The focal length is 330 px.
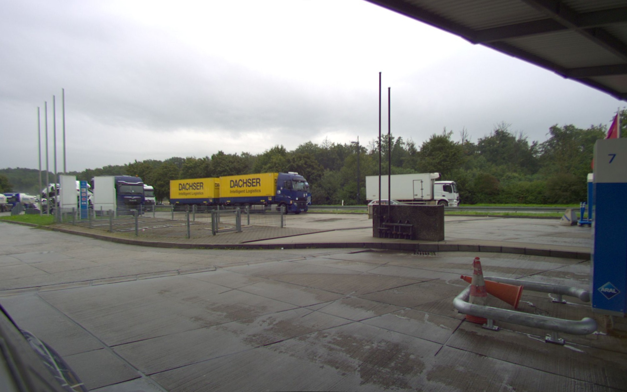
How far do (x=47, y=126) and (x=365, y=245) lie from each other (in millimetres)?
31672

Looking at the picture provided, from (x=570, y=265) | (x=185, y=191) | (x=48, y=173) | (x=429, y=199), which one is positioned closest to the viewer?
(x=570, y=265)

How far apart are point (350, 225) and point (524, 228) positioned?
7.96 meters

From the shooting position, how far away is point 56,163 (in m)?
26.8

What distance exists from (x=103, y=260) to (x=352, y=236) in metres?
7.38

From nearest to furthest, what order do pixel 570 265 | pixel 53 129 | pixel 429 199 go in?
1. pixel 570 265
2. pixel 53 129
3. pixel 429 199

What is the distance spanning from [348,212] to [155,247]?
22.3 metres

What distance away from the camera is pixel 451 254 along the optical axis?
8.34 metres

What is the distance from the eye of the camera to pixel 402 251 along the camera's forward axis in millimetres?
9260

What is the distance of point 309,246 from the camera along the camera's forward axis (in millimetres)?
9538

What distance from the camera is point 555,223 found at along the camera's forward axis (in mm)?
16967

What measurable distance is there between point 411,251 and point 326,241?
2.46m

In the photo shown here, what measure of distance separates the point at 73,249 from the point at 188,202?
29.3m

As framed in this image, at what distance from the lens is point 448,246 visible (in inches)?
351

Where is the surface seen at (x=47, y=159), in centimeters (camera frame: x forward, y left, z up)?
(2831, 2273, 299)

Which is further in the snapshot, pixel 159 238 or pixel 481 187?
pixel 481 187

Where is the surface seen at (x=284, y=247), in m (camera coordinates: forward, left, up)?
(9.51, 0.70, -1.49)

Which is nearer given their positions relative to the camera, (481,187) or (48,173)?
(48,173)

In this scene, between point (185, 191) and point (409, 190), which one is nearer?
point (409, 190)

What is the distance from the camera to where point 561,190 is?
35.1 meters

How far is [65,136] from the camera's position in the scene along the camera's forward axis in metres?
25.3

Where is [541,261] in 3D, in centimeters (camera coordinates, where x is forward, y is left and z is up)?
(713, -509, -142)

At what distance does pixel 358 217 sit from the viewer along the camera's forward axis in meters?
26.0
